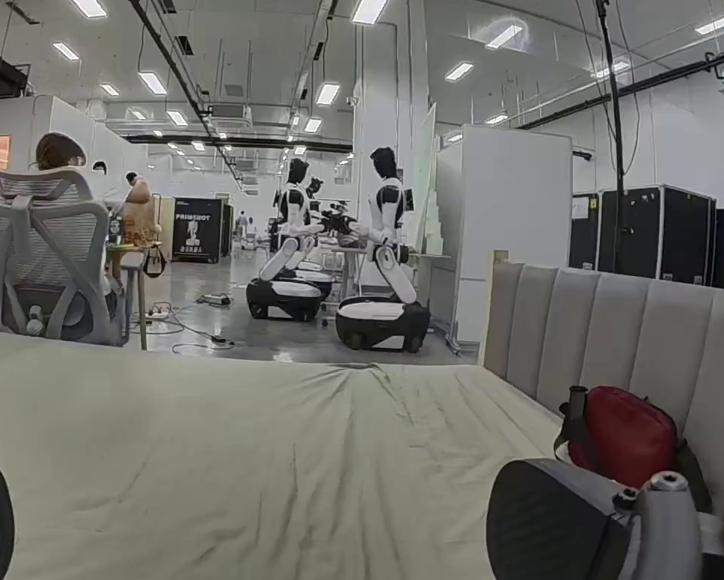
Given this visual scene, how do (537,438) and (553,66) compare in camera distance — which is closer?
(537,438)

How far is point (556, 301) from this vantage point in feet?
3.33

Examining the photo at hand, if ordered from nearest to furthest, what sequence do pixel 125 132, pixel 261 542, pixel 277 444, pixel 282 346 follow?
1. pixel 261 542
2. pixel 277 444
3. pixel 282 346
4. pixel 125 132

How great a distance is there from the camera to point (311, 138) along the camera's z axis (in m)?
7.68

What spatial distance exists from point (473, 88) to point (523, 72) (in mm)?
1103

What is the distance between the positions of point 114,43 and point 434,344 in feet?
23.70

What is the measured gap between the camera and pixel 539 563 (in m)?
0.08

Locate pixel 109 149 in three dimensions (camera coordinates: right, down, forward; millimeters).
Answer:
(-4436, -2525, 6369)

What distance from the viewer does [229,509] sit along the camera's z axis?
1.778 feet

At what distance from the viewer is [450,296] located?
11.403 feet

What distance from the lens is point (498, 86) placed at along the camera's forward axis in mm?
7294

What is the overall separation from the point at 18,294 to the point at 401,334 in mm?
2503

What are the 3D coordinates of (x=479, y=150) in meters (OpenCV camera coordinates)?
(0.932, -1.034, 3.116)

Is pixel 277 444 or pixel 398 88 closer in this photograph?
pixel 277 444

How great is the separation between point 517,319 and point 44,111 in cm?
740.0

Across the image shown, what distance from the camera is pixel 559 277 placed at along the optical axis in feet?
3.33

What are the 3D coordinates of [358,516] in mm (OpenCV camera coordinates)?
(10, 329, 577)

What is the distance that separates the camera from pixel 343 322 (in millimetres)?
3169

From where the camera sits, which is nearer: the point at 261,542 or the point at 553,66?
the point at 261,542

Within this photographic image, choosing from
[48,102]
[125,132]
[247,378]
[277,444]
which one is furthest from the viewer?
[125,132]

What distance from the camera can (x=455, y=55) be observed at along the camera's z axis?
6698 mm

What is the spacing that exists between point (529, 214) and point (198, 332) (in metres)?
2.78

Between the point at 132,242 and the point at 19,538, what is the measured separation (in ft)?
5.93
